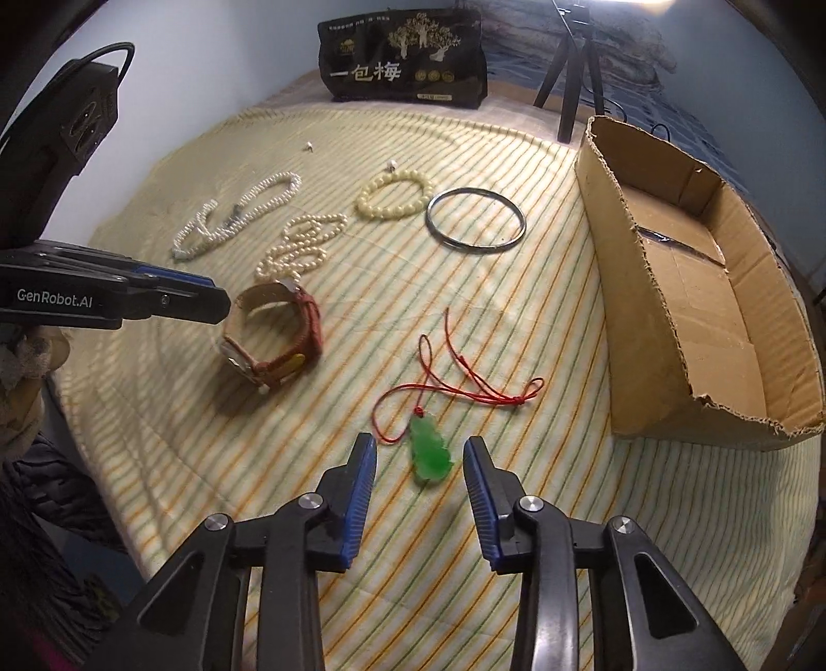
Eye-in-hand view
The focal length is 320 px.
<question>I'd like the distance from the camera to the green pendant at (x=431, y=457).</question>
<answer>The green pendant at (x=431, y=457) sits about 0.136 m away.</answer>
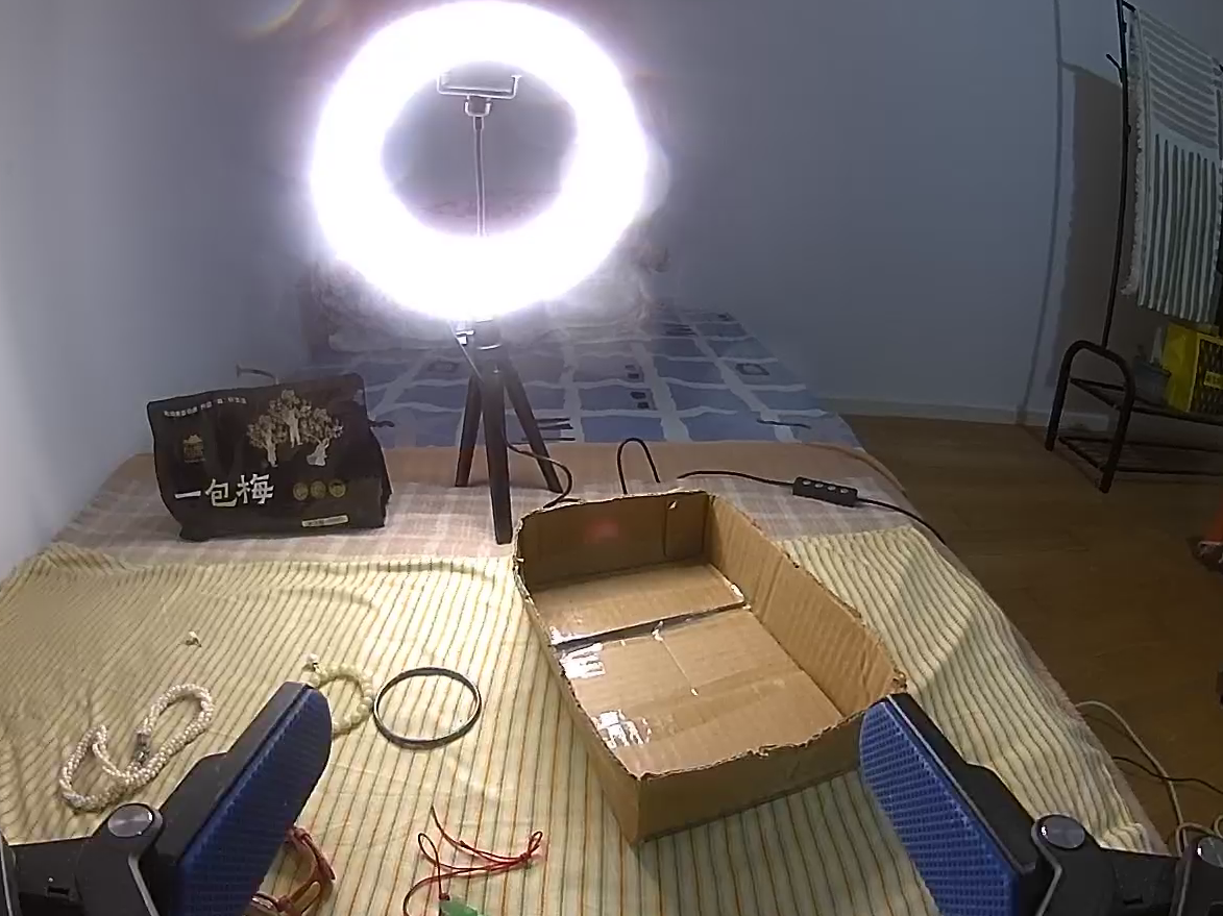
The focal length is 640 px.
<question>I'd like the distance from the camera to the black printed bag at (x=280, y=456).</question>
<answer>The black printed bag at (x=280, y=456) sits about 0.563 m away.</answer>
